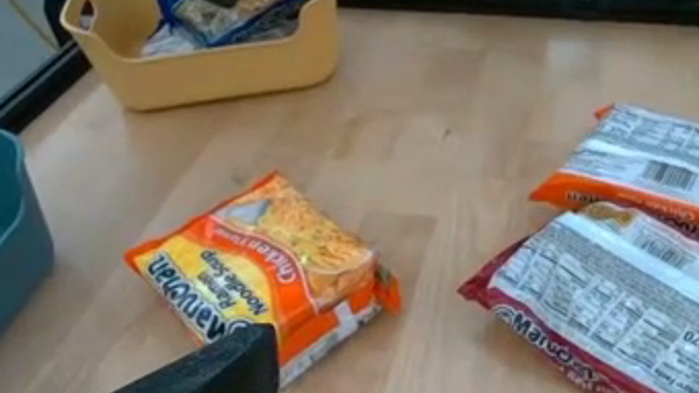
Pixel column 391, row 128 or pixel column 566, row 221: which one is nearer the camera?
pixel column 566, row 221
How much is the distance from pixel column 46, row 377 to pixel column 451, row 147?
around 28.7 cm
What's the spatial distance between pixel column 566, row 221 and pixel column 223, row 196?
around 23.5 cm
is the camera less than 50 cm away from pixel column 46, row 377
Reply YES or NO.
YES
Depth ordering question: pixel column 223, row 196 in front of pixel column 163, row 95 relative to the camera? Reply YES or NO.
YES
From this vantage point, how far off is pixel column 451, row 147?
around 47.7 cm
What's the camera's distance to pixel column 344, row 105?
around 53.6 cm
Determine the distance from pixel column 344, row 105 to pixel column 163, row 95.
around 13.7 cm
